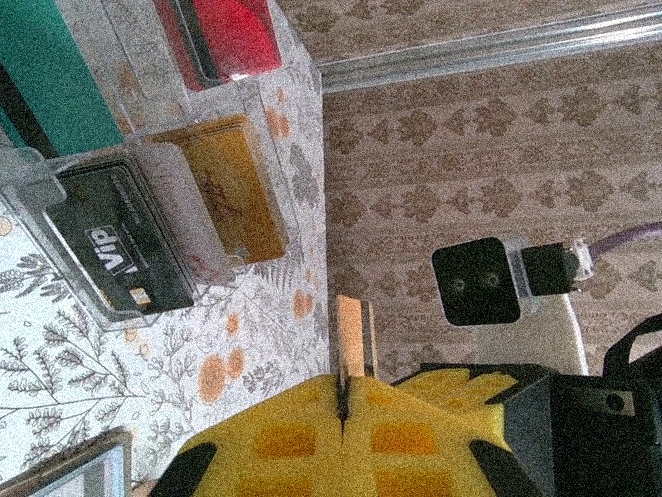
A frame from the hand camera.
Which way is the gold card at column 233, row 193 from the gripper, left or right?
left

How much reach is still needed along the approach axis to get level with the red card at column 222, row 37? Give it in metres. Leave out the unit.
0.170

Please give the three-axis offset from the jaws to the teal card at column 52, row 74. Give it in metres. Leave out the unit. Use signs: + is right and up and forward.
(-0.125, 0.065, 0.120)

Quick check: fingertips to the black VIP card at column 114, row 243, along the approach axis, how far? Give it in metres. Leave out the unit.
0.121

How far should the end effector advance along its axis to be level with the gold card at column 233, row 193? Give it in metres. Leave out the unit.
0.154

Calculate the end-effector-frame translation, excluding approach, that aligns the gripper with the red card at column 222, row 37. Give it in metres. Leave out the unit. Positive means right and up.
(-0.062, 0.080)

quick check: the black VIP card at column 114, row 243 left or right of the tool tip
left

